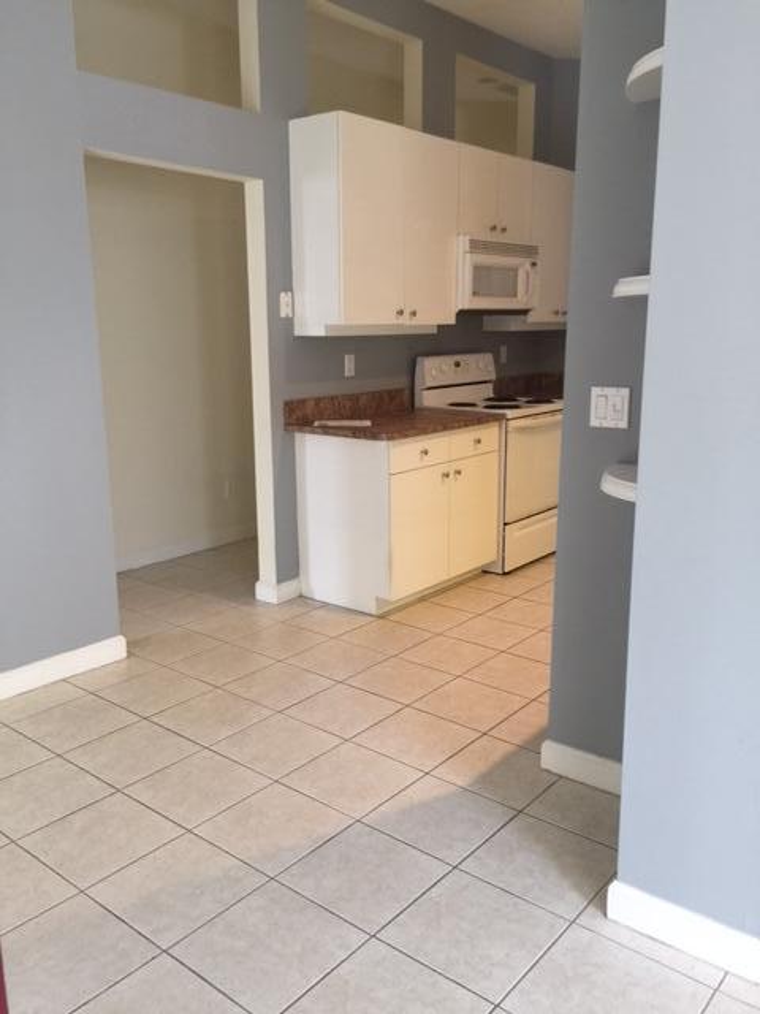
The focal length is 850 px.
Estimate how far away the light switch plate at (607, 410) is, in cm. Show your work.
Edges: (609, 386), (609, 429)
Actual size ≈ 12.2 cm
Size in pixels = 429 − 386 = 43 px
Depth = focal length × actual size / size in pixels = 850 × 12.2 / 43 = 241.2 cm
